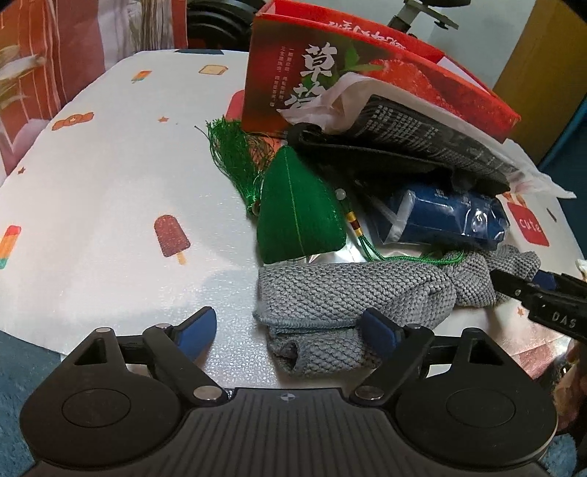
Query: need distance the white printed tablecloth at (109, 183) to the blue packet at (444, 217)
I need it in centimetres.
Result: about 26.5 cm
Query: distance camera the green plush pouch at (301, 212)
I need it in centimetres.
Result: about 15.5 cm
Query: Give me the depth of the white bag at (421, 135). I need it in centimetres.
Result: about 15.0 cm
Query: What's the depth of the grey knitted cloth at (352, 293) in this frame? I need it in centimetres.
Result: about 14.4 cm
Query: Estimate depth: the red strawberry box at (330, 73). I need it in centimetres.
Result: about 19.8 cm
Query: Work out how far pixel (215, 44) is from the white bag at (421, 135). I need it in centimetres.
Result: about 82.0 cm
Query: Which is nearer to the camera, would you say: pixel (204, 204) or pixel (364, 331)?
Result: pixel (364, 331)
